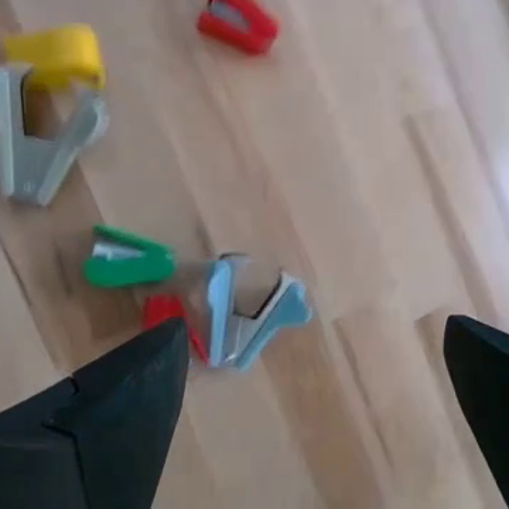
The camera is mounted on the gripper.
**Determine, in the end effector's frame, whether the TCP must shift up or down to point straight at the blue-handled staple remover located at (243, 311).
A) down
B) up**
A

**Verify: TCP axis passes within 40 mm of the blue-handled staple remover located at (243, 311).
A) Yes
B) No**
B

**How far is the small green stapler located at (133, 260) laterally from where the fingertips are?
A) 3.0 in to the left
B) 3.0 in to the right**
A

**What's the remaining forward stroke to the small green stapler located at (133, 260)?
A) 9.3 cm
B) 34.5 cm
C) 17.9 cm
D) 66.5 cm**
A

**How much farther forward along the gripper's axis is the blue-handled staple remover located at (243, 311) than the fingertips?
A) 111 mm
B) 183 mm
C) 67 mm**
A

